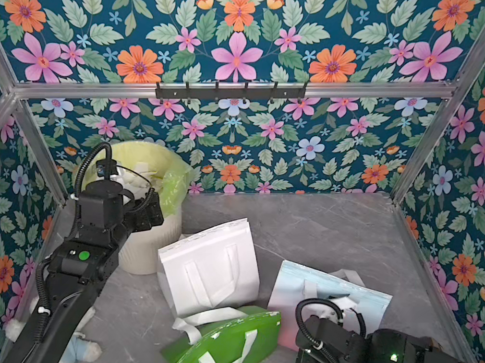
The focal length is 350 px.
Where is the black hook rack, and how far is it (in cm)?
(187, 93), 93.5 cm
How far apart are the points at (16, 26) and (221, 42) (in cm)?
48.8
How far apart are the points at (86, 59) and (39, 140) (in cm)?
31.5
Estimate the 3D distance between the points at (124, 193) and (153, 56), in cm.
50.1
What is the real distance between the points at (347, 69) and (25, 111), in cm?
88.9
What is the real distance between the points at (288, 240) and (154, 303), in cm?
46.2
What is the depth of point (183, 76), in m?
0.935
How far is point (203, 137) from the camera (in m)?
1.091
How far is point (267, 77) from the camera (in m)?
0.946
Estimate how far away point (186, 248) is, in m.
0.804
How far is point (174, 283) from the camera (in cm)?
80.9
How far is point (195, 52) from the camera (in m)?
0.883
